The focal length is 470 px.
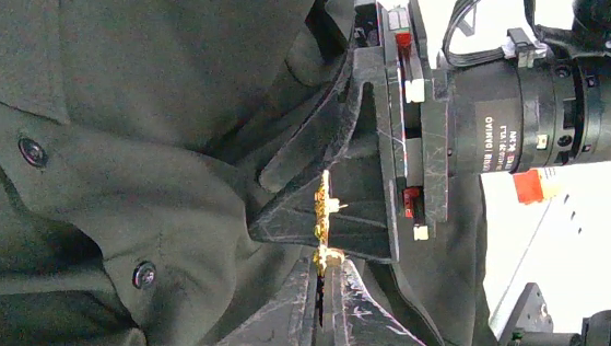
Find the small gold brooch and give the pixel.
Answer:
(319, 222)

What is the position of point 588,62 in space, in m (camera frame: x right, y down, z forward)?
(0.116, -0.045, 0.188)

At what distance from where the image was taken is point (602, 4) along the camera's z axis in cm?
16.3

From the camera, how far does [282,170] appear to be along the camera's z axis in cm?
26.8

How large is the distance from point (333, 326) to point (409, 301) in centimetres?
26.8

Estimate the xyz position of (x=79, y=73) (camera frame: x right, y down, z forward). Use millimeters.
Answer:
(-103, -45, 224)

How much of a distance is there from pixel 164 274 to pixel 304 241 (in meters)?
0.069

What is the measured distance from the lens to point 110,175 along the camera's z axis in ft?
0.690

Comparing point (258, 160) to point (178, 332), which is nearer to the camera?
point (178, 332)

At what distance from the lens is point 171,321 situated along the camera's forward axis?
0.676 feet

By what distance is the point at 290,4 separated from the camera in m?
0.281

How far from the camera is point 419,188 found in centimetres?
22.3

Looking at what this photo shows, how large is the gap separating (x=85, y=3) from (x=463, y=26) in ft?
1.402

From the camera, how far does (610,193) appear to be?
0.643 metres

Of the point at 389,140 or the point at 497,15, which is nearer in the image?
the point at 389,140

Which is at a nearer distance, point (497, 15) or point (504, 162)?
point (504, 162)

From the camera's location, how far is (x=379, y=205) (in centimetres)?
21.4

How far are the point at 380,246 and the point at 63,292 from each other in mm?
140
